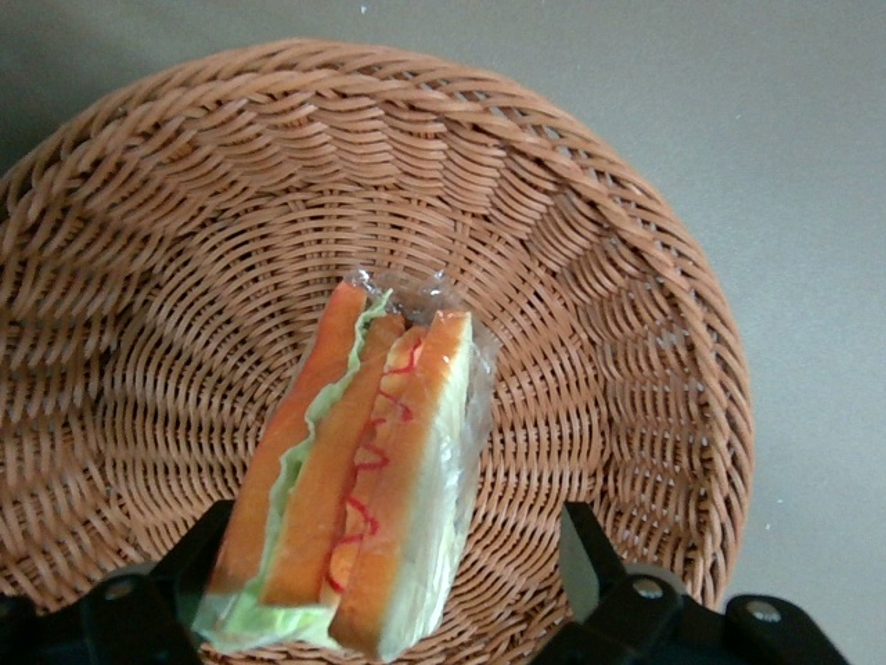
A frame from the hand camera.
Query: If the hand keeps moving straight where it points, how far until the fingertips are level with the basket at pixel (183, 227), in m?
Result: Approximately 0.060 meters
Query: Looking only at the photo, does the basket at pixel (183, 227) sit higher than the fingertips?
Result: Yes
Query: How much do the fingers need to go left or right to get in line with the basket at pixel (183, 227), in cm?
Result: Left by 9.0 centimeters
